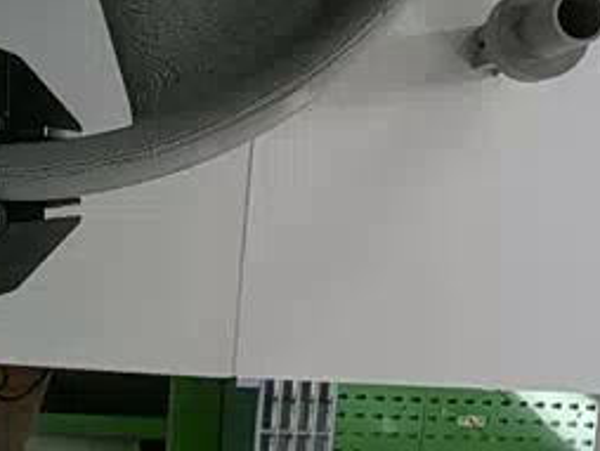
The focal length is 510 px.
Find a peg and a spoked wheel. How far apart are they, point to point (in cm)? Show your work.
Peg: pixel (544, 31), depth ~ 32.8 cm
Spoked wheel: pixel (197, 15), depth ~ 14.7 cm
Gap across the image ~ 19.8 cm
Depth gap = 32.8 - 14.7 = 18.1 cm
Distance = sqrt(gap across the image**2 + depth gap**2) = sqrt(19.8**2 + 18.1**2) = 26.8 cm
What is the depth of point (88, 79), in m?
0.408
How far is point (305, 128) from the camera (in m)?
0.423
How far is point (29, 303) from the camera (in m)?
0.406
